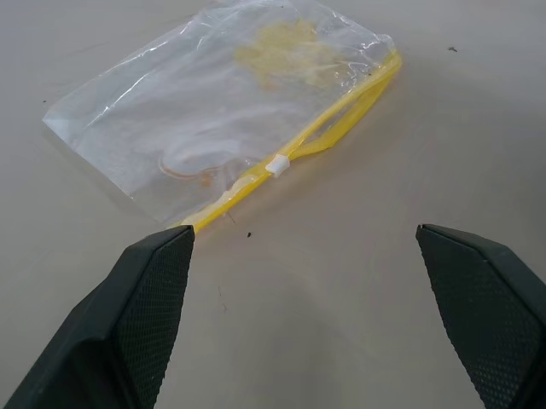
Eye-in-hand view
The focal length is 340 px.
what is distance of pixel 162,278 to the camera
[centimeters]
About 7.6 cm.
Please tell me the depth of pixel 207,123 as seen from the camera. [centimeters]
I'd estimate 19.2 cm.
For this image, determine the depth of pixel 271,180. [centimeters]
Estimated at 17.9 cm.
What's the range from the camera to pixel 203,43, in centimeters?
It's about 22.9 cm away.
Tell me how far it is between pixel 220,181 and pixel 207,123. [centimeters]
About 4.1 cm, straight-line.
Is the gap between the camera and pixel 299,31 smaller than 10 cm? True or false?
false
